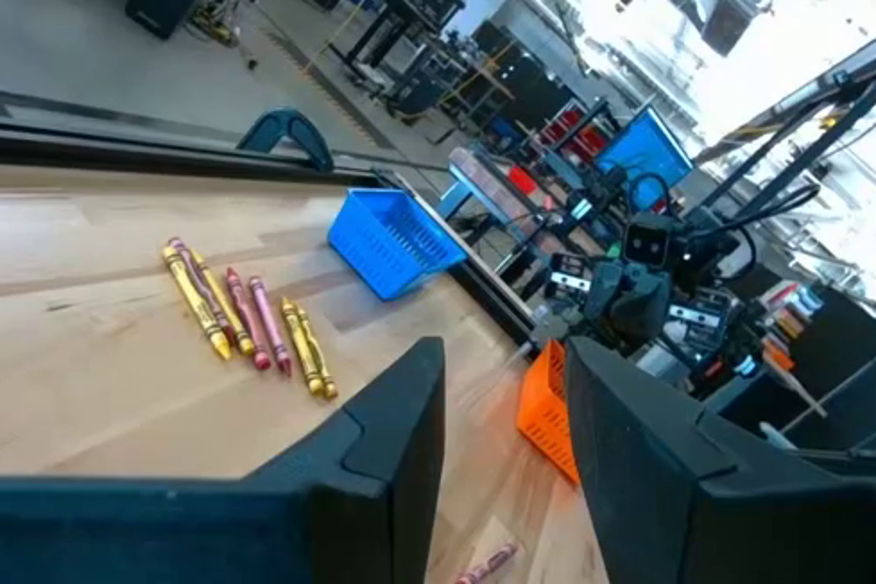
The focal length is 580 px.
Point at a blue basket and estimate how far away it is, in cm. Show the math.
Pixel: (386, 235)
Edge pixels: (348, 199), (427, 278)
Size in pixels = √((427 - 348)² + (278 - 199)²) = 112 px
Real size ≈ 10.5 cm
Distance = focal length · real size / size in pixels = 580 · 10.5 / 112 = 54.4 cm
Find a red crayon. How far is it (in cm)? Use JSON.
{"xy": [262, 360], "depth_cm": 36.5}
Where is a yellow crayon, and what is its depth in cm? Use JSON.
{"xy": [174, 260], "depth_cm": 37.3}
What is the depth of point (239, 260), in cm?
43.8
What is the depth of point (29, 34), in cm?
214.3
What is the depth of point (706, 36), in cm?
397.0
